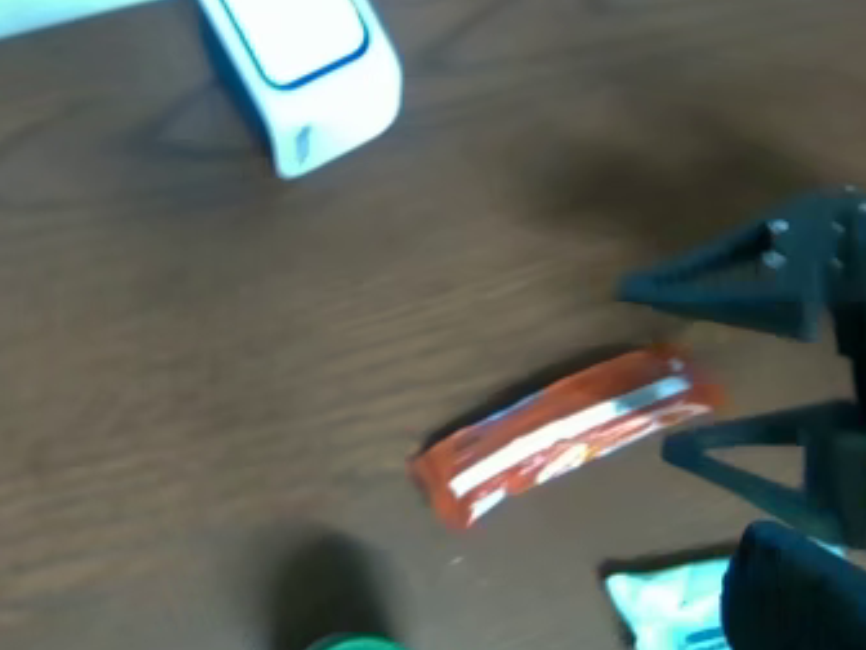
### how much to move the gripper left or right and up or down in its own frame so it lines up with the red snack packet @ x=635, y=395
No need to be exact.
7 in right and 8 in down

